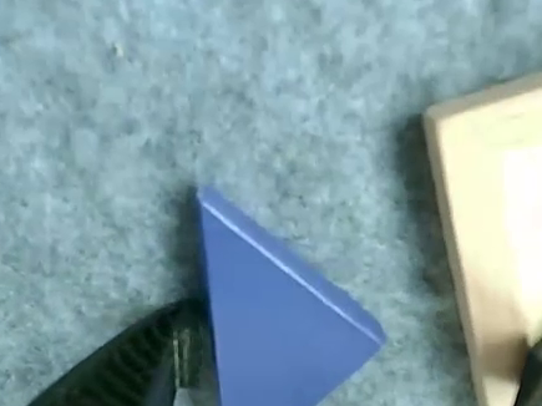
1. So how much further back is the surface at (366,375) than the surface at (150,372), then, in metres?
0.026
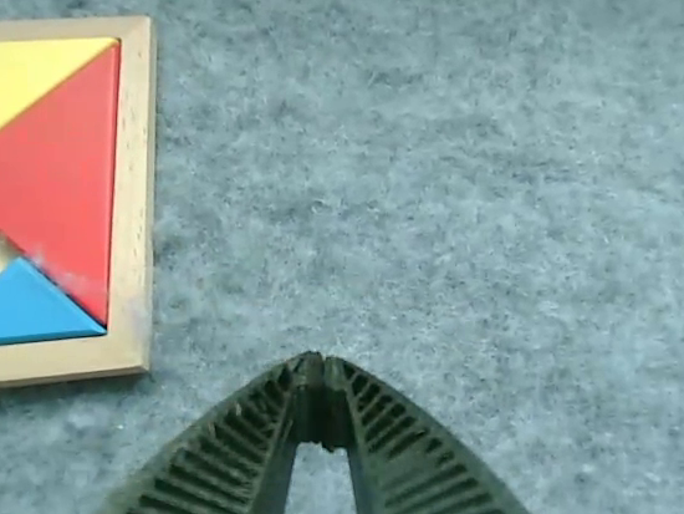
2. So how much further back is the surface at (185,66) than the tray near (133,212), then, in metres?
0.032
